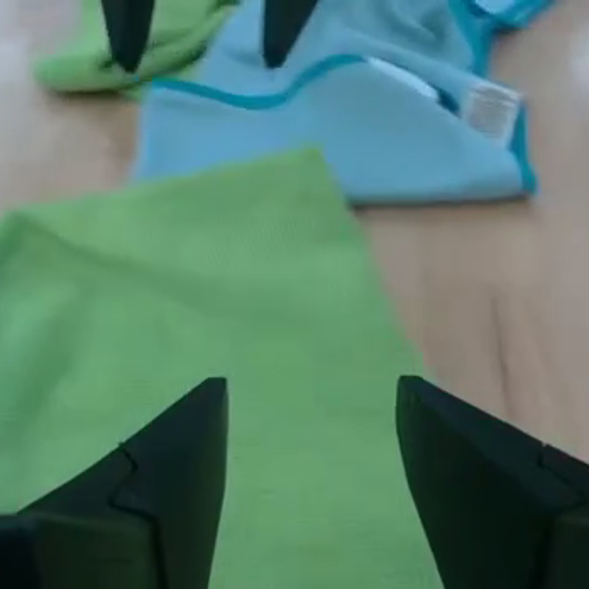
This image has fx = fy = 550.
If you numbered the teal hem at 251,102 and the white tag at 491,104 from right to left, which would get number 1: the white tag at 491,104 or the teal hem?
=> The white tag
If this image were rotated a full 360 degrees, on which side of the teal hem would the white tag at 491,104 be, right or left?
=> Right
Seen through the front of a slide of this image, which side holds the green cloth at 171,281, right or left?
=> Left
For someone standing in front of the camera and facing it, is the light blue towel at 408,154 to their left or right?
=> Left
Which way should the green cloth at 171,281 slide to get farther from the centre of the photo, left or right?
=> Left
